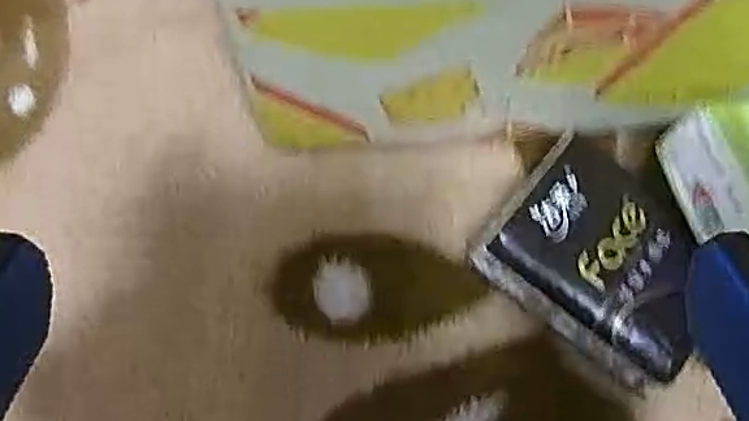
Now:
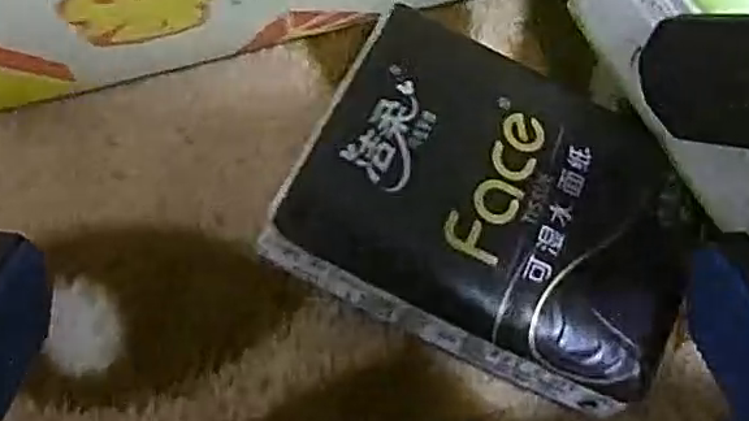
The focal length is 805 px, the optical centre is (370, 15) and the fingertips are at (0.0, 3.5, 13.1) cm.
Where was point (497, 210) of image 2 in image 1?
[609, 257]
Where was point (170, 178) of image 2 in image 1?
[415, 208]
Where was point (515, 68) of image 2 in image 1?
[633, 178]
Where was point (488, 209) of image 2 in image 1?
[604, 256]
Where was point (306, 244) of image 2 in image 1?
[502, 261]
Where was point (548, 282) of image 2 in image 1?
[630, 304]
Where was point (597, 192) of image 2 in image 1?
[668, 259]
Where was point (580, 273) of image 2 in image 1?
[649, 303]
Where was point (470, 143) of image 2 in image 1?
[602, 217]
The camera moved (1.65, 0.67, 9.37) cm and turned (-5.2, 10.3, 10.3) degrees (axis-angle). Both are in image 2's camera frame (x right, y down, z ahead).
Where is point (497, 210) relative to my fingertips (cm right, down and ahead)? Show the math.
In image 1: (609, 257)
Lens distortion: too large to triangulate
Depth by eye ≈ 11.5 cm
Right of the camera = (x - centre x) * depth / focal length = (497 - 370) * 11.5 / 805 = 1.8 cm
Down from the camera = (y - centre y) * depth / focal length = (210 - 15) * 11.5 / 805 = 2.8 cm
From the fingertips = (right, down, depth) - fingertips = (1.8, 2.8, 11.5) - (0.0, 3.5, 13.1) = (1.8, -0.7, -1.6) cm
Is that point where the fingertips would close? maybe
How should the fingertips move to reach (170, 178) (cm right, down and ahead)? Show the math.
In image 1: (415, 208)
Lens distortion: too large to triangulate
Depth by eye ≈ 14.3 cm
Right of the camera ≈ -3.7 cm
Down from the camera ≈ 3.0 cm
From the fingertips = (right, down, depth) - fingertips = (-3.7, 3.0, 14.3) - (0.0, 3.5, 13.1) = (-3.7, -0.5, 1.2) cm
Is that point where the fingertips would close? maybe
